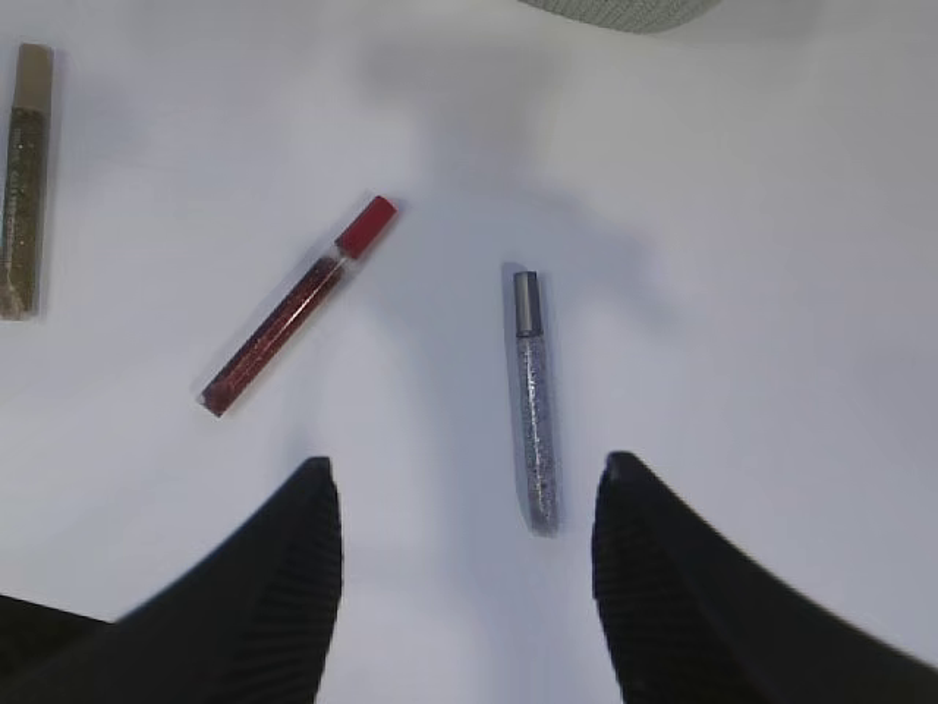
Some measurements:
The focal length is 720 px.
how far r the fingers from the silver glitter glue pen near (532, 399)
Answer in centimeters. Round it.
24 centimeters

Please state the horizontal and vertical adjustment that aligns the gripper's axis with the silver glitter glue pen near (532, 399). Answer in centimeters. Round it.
right: 4 centimeters, down: 11 centimeters

